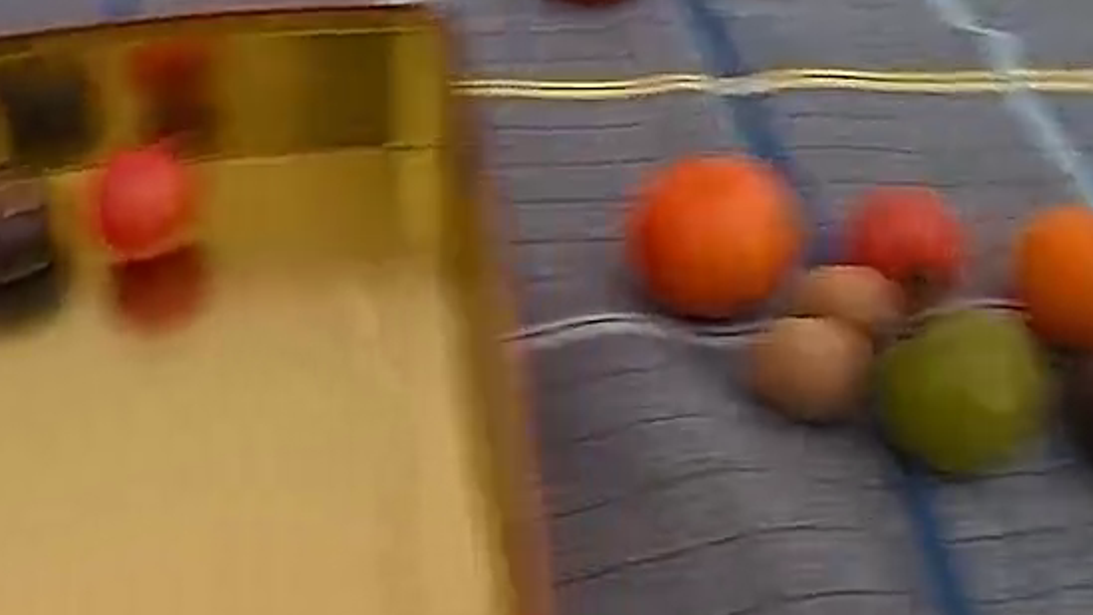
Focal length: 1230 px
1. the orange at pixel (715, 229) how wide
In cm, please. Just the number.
4.3
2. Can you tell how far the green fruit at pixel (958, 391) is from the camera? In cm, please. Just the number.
25.4
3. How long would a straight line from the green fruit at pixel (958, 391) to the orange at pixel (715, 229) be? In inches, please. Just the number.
2.8
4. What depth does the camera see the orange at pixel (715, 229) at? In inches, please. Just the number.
11.3
